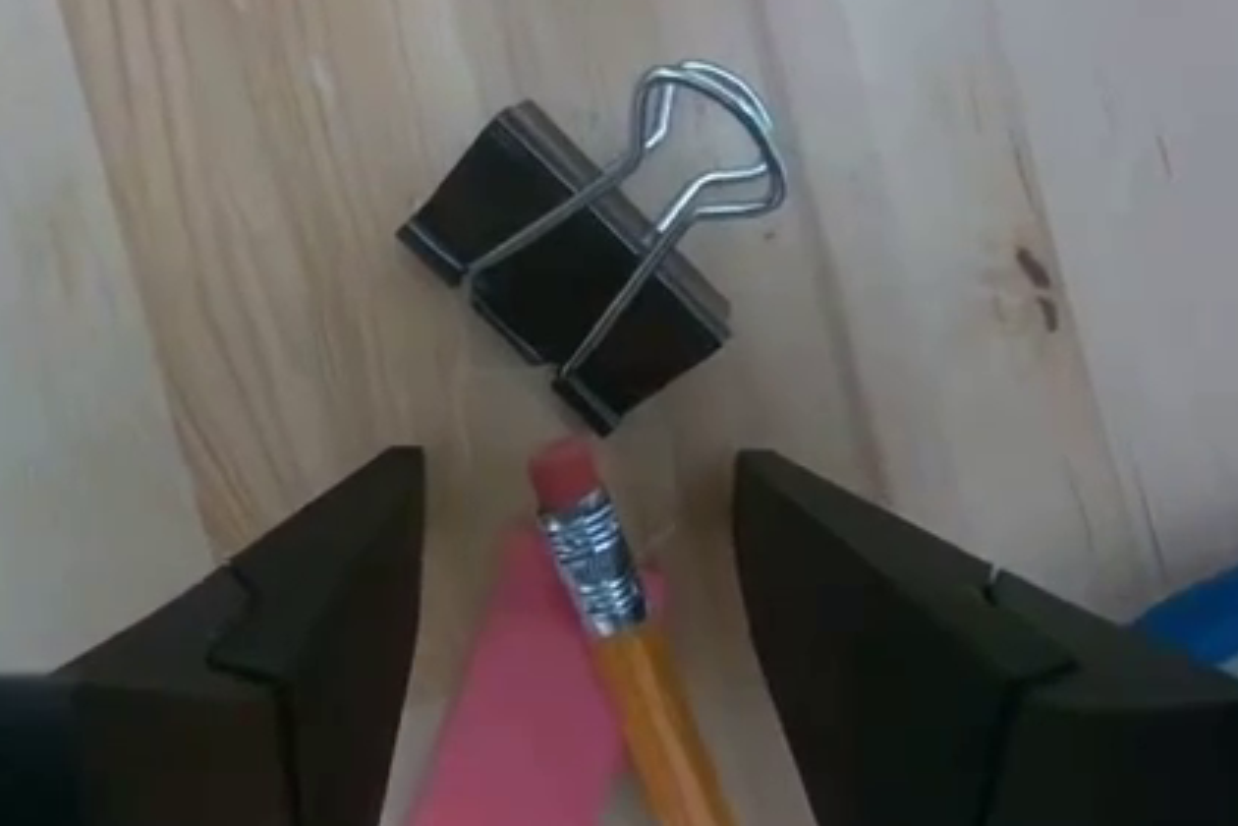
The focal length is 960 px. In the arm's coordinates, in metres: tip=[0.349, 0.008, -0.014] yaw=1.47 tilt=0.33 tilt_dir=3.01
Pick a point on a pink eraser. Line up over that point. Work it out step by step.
Pink eraser: at (493, 697)
Spot straight below the gripper: (581, 480)
Error right in the image ≈ -0.011 m
Error up in the image ≈ -0.025 m
Image right, in the arm's axes = (cos(yaw), sin(yaw)) = (cos(1.47), sin(1.47)) = (0.101, 0.995)
Image up, in the arm's axes = (-sin(yaw), cos(yaw)) = (-0.995, 0.101)
Move = error right · image right + error up · image up = -0.011 · (0.101, 0.995) + (-0.025) · (-0.995, 0.101) = (0.024, -0.013) m
Target = tip + move = (0.349, 0.008) + (0.024, -0.013) = (0.373, -0.005) m
Distance to move = √(0.024² + (-0.013)²) = 0.027 m
Lined up before the move (within 0.02 m)? 0.027 ≥ 0.02, so no
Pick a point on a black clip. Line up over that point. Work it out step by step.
Black clip: at (576, 269)
Spot straight below the gripper: (581, 480)
Error right in the image ≈ -0.002 m
Error up in the image ≈ 0.024 m
Image right, in the arm's axes = (cos(yaw), sin(yaw)) = (cos(1.47), sin(1.47)) = (0.101, 0.995)
Image up, in the arm's axes = (-sin(yaw), cos(yaw)) = (-0.995, 0.101)
Move = error right · image right + error up · image up = -0.002 · (0.101, 0.995) + 0.024 · (-0.995, 0.101) = (-0.024, 0.000) m
Target = tip + move = (0.349, 0.008) + (-0.024, 0.000) = (0.325, 0.008) m
Distance to move = √((-0.024)² + 0.000²) = 0.024 m
Lined up before the move (within 0.02 m)? 0.024 ≥ 0.02, so no
